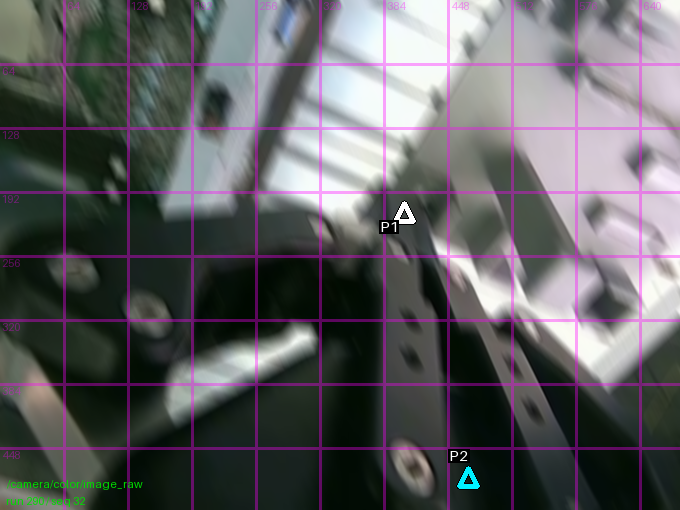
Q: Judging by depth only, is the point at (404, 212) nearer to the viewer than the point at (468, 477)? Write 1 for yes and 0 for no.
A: 0
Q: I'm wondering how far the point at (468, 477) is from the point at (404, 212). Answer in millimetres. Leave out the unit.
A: 89
